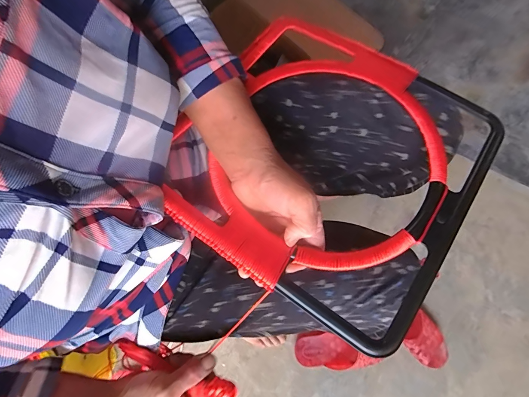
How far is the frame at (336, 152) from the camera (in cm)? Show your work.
Opposite edges: (163, 188), (409, 332)
Actual span ≈ 32.7 cm
Span in pixels = √((409 − 163)² + (332 − 188)²) = 285 px
Focal length ≈ 300 px
Distance from the camera = focal length × actual span ÷ span in pixels = 300 × 32.7 ÷ 285 = 34.4 cm
